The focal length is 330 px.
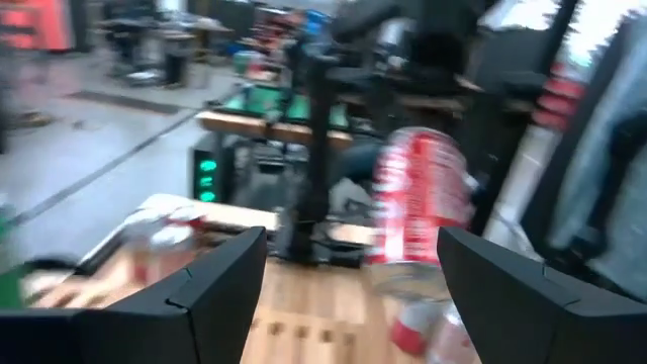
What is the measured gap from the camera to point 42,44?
451.7 cm

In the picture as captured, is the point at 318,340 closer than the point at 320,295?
Yes

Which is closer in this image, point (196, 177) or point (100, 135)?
point (196, 177)

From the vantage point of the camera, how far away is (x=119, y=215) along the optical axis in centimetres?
221.2

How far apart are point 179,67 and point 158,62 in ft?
1.062

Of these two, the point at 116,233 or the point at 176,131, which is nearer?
the point at 116,233

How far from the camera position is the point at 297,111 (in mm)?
1854

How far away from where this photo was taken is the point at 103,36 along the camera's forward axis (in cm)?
486.5

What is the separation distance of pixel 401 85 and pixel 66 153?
11.326 feet

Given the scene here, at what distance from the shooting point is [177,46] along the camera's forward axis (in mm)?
5002

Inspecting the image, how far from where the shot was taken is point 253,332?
34.0 centimetres

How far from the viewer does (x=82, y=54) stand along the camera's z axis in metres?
5.049

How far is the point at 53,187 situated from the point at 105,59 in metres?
3.595

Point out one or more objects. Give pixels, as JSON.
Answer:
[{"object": "blurred red can", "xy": [419, 206]}]

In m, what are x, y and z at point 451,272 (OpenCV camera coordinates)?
(0.037, 0.026, 0.097)

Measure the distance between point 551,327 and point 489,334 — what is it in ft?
0.072

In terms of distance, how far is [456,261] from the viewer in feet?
0.309

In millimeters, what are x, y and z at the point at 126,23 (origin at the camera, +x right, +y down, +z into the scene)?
(-2920, -2366, 4761)
